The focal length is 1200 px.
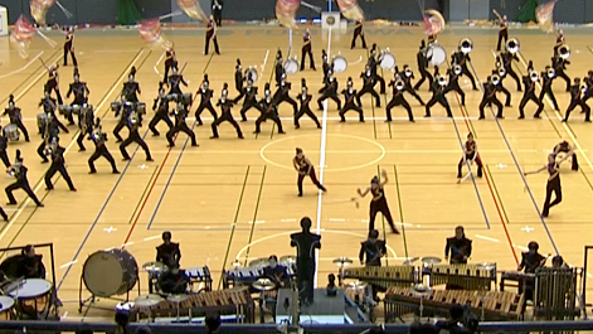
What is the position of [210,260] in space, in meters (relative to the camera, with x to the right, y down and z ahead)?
(-1.56, 1.70, 21.85)

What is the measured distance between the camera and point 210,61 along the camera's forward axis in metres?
41.2

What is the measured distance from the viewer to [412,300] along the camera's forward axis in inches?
680

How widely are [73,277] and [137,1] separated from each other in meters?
30.5

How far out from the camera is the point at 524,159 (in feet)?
93.6

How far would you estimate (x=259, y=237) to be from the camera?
2305 centimetres

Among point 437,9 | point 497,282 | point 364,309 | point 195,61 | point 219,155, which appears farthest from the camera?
point 437,9

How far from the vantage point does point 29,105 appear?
1370 inches

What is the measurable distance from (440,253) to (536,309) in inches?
198

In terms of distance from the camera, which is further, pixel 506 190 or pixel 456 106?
pixel 456 106

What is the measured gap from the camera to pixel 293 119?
3221 centimetres

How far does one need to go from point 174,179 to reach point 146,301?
398 inches

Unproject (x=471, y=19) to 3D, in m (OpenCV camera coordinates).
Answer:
(7.30, -6.14, 49.76)

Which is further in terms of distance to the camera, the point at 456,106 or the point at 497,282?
the point at 456,106

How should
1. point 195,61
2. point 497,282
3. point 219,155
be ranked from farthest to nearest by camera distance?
1. point 195,61
2. point 219,155
3. point 497,282

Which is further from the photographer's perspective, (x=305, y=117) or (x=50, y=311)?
(x=305, y=117)

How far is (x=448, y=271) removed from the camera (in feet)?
62.3

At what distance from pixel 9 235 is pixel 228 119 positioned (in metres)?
8.33

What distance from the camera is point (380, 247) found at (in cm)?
2106

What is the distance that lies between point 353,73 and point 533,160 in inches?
435

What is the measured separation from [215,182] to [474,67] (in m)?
15.1

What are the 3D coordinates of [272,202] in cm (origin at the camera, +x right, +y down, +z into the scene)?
(-51, 75, 2532)

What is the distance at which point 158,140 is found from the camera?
30.8 m
